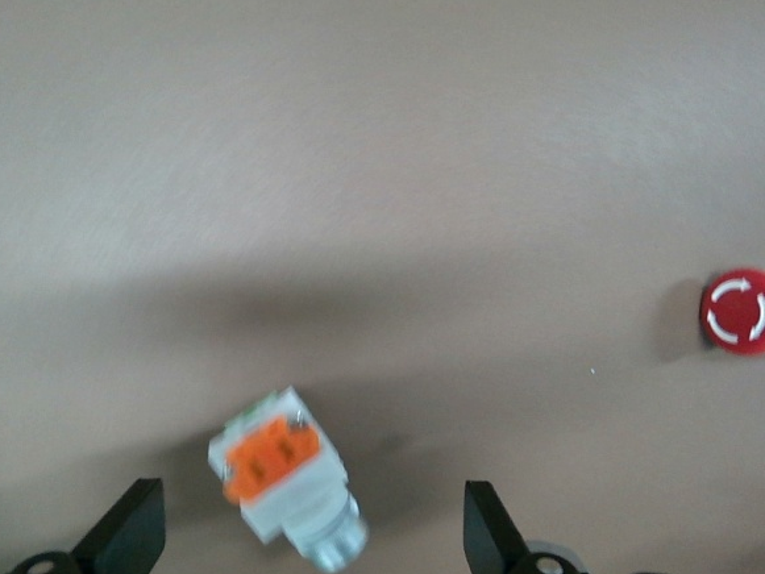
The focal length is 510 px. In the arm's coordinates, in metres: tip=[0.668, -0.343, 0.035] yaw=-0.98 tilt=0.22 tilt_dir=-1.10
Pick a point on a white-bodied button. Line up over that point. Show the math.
White-bodied button: at (281, 475)
Going straight down, the gripper lands at: (306, 463)
Offset right in the picture ≈ -0.009 m
Offset up in the picture ≈ -0.003 m
Picture right, in the arm's axes = (cos(yaw), sin(yaw)) = (cos(-0.98), sin(-0.98)) = (0.557, -0.830)
Picture up, in the arm's axes = (-sin(yaw), cos(yaw)) = (0.830, 0.557)
Move = offset right × picture right + offset up × picture up = -0.009 × (0.557, -0.830) + (-0.003) × (0.830, 0.557) = (-0.008, 0.006) m
Goal = tip + move = (0.668, -0.343) + (-0.008, 0.006) = (0.660, -0.337) m
Length of the move = √((-0.008)² + 0.006²) = 0.010 m
Lined up to begin with (within 0.02 m)? 0.010 < 0.02, so yes
